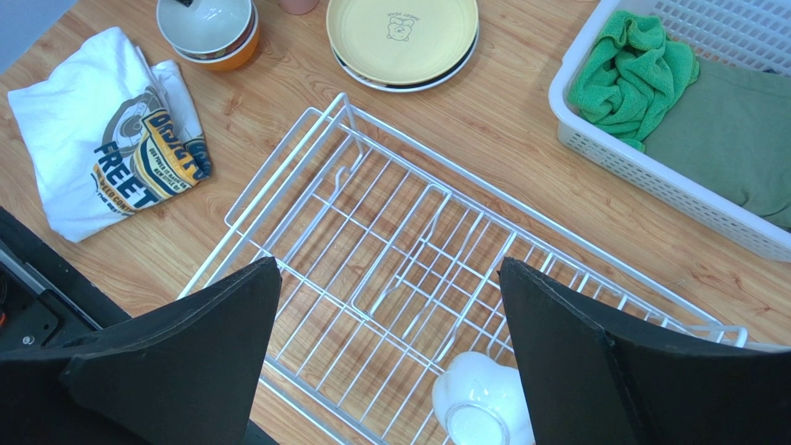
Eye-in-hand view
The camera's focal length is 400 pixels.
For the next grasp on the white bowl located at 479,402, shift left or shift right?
right
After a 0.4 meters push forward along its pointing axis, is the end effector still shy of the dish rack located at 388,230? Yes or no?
No.
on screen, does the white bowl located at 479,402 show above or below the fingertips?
Below.
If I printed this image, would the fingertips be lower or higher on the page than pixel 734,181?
Lower.
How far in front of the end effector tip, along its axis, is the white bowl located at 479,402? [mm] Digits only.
11
